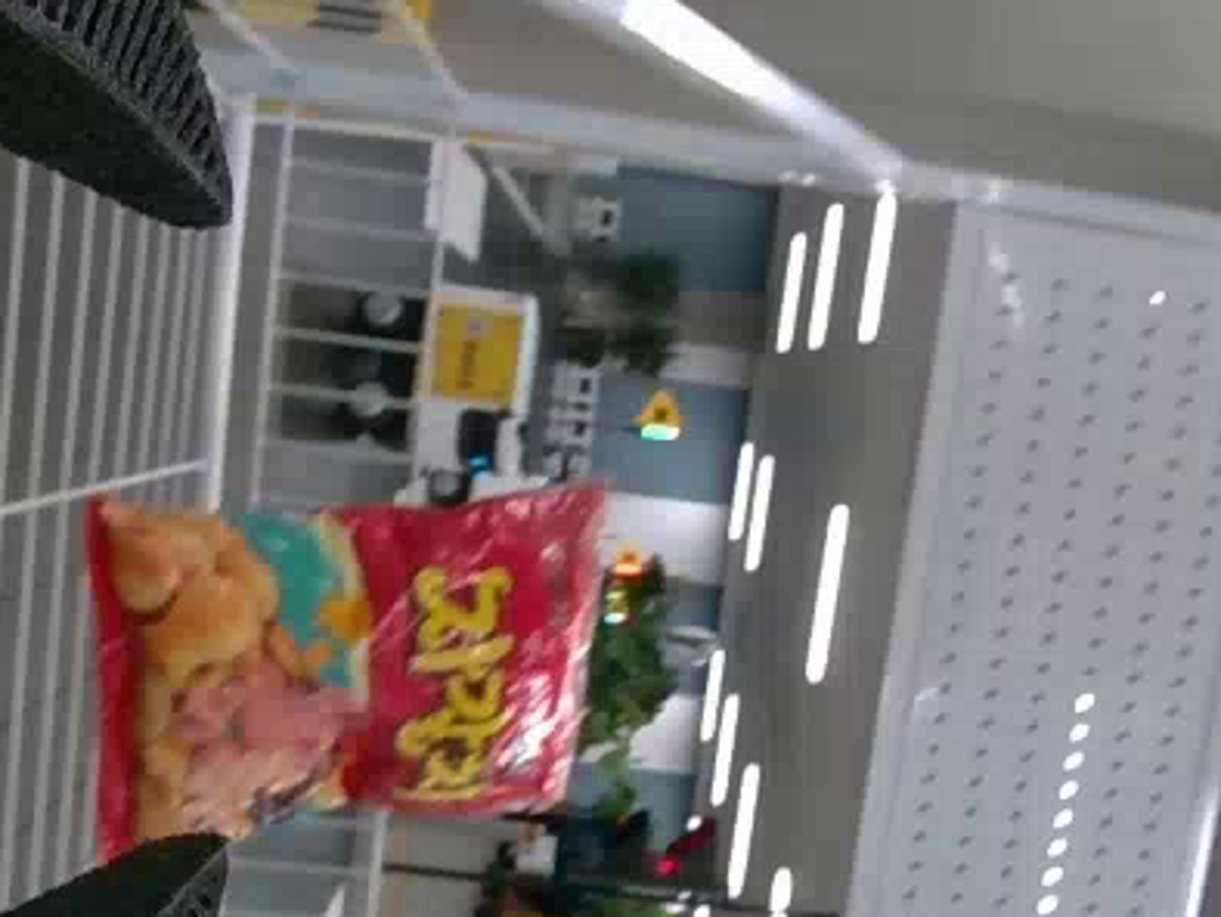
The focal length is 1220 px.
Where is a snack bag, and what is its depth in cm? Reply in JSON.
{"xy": [382, 655], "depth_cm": 51.9}
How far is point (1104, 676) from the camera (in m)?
0.632
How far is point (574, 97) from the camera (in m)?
1.795
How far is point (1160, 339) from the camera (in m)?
0.611
